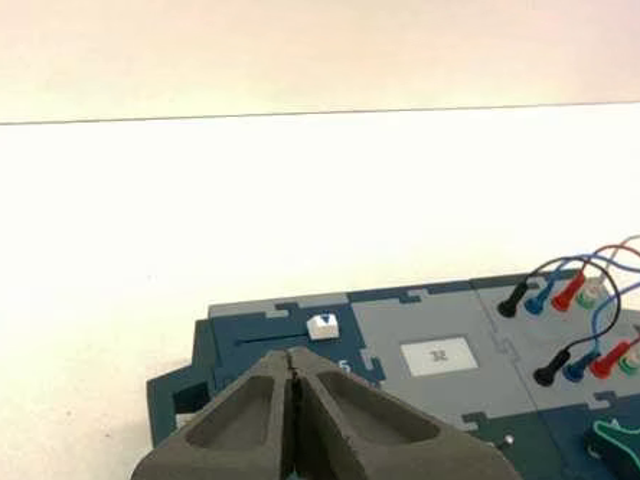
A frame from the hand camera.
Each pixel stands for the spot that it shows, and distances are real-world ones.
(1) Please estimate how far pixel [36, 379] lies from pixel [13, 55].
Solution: The Euclidean distance from pixel [36, 379] to pixel [13, 55] measures 0.316 meters.
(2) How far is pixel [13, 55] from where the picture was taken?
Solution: Along the camera's viewing axis, pixel [13, 55] is 0.567 meters out.
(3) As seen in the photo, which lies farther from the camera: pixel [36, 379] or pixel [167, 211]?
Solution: Comparing pixel [167, 211] and pixel [36, 379], the more distant object is pixel [167, 211].
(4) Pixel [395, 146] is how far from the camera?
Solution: Judging by eye, pixel [395, 146] is 0.715 meters from the camera.
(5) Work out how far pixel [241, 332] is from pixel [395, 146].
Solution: Measured in 3D, the distance from pixel [241, 332] to pixel [395, 146] is 0.374 meters.
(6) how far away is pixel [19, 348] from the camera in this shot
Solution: Pixel [19, 348] sits 0.456 meters from the camera.
